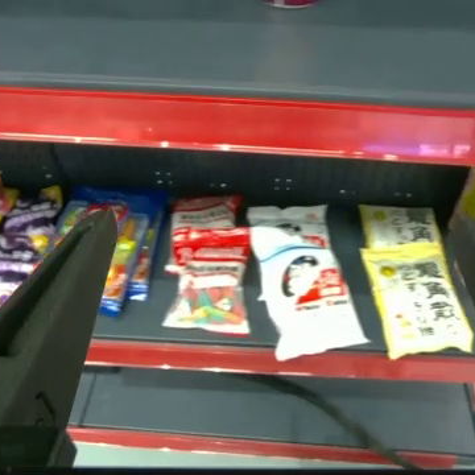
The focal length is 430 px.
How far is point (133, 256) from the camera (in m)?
0.62
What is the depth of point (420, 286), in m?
0.59
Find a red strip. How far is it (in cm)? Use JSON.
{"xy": [300, 127], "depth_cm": 28.8}
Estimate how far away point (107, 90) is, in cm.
29.1
